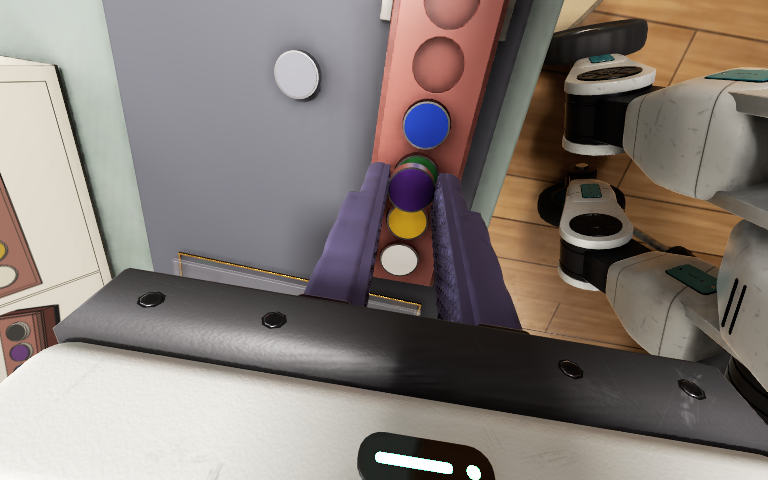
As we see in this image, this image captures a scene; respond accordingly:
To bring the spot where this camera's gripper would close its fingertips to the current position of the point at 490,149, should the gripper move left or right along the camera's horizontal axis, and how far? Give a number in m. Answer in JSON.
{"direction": "right", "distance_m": 0.057}

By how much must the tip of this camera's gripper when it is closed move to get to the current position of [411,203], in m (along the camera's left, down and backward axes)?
(0.000, 0.008, 0.000)

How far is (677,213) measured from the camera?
111.5 cm

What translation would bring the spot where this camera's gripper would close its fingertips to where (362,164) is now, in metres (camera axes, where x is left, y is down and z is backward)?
(0.029, -0.022, -0.044)

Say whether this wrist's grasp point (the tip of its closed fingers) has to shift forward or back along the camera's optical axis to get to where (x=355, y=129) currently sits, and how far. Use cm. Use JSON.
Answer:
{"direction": "forward", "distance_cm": 3.3}

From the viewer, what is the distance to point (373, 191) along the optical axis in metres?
0.16

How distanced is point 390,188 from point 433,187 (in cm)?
2.3

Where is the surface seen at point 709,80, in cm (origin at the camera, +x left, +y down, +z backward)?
(-34.7, -17.0, -40.1)

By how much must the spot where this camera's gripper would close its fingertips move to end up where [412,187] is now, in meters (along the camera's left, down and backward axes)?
(0.000, 0.000, 0.005)

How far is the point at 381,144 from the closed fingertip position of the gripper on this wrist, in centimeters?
3.4

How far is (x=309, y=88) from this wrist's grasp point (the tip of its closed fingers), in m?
0.09

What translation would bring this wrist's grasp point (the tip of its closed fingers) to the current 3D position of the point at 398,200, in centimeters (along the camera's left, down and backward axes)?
(0.7, 0.6, 0.1)

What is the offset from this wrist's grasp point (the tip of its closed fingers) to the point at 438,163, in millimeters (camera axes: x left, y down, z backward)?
(-17, -17, -15)

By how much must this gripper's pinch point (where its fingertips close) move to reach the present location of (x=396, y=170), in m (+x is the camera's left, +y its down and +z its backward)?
(0.008, -0.009, 0.005)

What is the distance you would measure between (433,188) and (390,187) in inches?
0.90

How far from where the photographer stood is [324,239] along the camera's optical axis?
28.2 cm

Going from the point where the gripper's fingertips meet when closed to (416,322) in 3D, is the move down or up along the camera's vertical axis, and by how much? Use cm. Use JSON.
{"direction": "down", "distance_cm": 4.5}

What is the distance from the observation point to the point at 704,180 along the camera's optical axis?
1.331 feet

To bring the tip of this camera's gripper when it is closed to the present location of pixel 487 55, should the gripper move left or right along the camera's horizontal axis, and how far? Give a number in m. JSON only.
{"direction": "right", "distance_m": 0.038}

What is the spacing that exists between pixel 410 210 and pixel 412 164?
0.082 ft
